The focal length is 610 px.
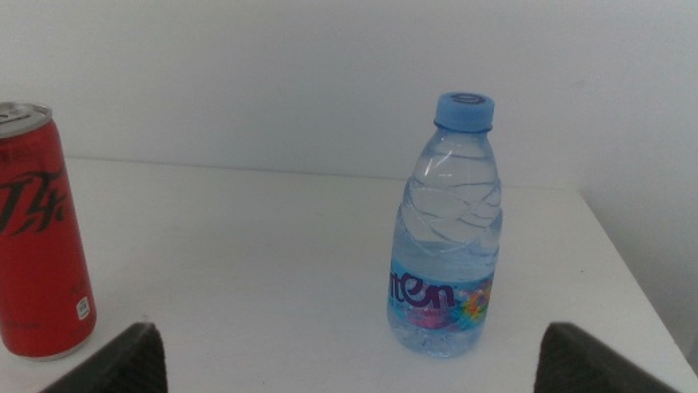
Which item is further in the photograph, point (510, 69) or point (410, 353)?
point (510, 69)

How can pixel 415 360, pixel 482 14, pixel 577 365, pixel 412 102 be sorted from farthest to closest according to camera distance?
1. pixel 412 102
2. pixel 482 14
3. pixel 415 360
4. pixel 577 365

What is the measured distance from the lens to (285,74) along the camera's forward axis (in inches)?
24.19

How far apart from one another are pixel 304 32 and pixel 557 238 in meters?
0.305

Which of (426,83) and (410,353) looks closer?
(410,353)

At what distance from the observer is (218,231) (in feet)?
1.741

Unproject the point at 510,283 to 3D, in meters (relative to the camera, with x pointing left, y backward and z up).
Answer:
(-0.125, -0.477, -0.068)

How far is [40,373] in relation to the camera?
0.355 metres

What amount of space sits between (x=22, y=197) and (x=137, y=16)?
1.104 feet

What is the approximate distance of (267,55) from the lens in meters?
0.607

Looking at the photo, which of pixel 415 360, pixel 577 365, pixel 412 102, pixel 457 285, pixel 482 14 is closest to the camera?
pixel 577 365

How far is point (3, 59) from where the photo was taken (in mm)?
629

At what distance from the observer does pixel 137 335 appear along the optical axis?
105 mm

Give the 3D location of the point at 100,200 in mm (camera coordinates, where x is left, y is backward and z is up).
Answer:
(239, -573, -4)

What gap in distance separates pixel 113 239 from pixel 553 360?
1.510ft

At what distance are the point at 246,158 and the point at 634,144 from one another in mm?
397

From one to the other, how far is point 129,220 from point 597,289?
0.397 metres

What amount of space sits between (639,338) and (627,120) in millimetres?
263

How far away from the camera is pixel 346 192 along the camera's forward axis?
0.620 meters

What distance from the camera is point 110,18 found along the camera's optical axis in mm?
600

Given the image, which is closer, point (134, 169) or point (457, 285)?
point (457, 285)

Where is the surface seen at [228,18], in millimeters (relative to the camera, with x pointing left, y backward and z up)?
(117, -592, 174)

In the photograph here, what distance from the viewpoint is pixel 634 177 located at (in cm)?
63.7
